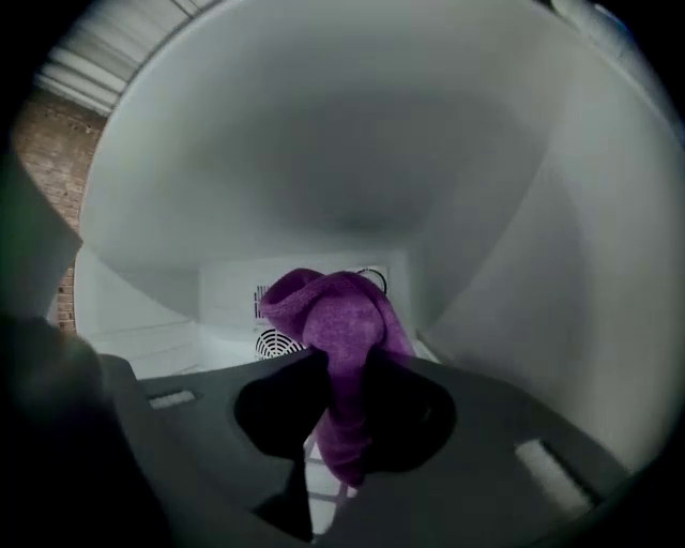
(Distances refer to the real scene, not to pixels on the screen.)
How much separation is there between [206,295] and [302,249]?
19.1 centimetres

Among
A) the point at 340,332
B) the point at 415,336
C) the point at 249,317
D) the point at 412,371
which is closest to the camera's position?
the point at 412,371

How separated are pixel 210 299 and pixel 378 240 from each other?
0.881 ft

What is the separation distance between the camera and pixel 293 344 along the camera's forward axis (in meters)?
0.187

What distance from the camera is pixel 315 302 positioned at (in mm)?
96

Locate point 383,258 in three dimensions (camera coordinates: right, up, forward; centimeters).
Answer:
(4.2, 1.2, 17.9)

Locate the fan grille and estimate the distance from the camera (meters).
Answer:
(279, 344), 0.190 meters

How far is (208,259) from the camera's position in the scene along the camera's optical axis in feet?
0.661

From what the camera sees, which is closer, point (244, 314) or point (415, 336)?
point (415, 336)

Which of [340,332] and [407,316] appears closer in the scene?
[340,332]

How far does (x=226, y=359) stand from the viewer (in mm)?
204

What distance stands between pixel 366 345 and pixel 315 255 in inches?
5.12

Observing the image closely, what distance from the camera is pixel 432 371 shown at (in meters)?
0.065

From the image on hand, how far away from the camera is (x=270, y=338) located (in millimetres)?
194

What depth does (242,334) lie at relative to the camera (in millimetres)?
202

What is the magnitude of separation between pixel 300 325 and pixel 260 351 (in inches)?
5.90

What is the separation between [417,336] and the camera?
0.488 feet

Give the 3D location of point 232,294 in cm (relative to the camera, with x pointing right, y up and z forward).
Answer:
(-16.7, -3.7, 20.7)
